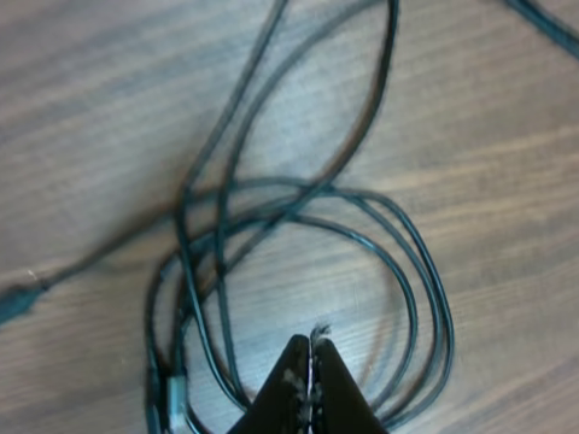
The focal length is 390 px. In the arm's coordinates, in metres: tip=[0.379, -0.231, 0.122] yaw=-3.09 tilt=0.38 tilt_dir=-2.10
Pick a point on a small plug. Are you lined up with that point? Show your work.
Small plug: at (3, 308)
Going straight down, the gripper lands at: (265, 246)
Error right in the image ≈ -0.132 m
Error up in the image ≈ -0.027 m
Image right, in the arm's axes = (cos(yaw), sin(yaw)) = (cos(-3.09), sin(-3.09)) = (-0.999, -0.052)
Image up, in the arm's axes = (-sin(yaw), cos(yaw)) = (0.052, -0.999)
Move = error right × image right + error up × image up = -0.132 × (-0.999, -0.052) + (-0.027) × (0.052, -0.999) = (0.130, 0.034) m
Goal = tip + move = (0.379, -0.231) + (0.130, 0.034) = (0.509, -0.197) m
Length of the move = √(0.130² + 0.034²) = 0.134 m
Lined up (within 0.02 m)? 0.134 ≥ 0.02, so no
